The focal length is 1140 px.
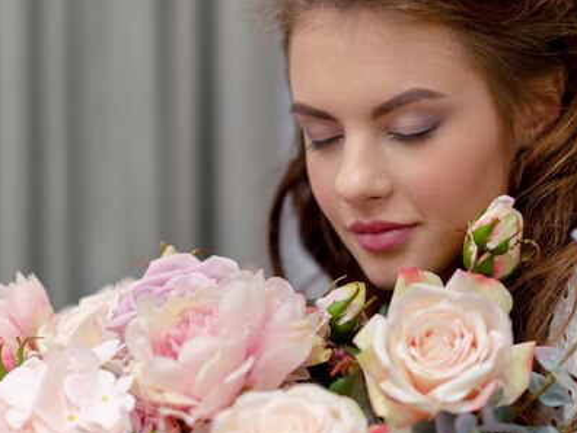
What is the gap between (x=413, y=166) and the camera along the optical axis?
3.25 feet

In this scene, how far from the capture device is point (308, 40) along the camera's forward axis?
1.05 m

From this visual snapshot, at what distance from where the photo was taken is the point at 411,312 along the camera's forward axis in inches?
28.0

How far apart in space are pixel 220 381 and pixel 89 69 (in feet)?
4.41

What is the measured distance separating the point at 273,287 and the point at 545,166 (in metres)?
0.41

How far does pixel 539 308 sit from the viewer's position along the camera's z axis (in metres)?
0.96

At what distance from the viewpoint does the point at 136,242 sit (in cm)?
197

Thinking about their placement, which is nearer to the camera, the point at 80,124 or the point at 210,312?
the point at 210,312

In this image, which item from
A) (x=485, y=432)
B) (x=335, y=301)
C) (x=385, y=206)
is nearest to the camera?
(x=485, y=432)

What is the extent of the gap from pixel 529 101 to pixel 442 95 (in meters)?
0.13

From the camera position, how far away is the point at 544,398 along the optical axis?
2.41 feet

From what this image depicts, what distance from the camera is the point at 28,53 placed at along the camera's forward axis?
192 centimetres

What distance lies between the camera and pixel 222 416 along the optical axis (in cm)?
64

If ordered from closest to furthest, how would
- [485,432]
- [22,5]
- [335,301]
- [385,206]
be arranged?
[485,432], [335,301], [385,206], [22,5]

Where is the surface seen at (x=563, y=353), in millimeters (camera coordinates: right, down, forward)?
(215, 107, 884)

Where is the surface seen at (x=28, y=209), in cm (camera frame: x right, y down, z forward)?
(-44, -1, 193)

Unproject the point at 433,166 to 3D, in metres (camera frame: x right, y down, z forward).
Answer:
(0.13, -0.04, 0.99)

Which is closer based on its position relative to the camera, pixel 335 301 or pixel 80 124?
pixel 335 301

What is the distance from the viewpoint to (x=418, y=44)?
99 centimetres

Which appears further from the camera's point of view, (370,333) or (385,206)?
(385,206)

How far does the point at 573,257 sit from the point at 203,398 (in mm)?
411

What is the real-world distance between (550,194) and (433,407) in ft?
1.39

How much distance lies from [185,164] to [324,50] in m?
0.94
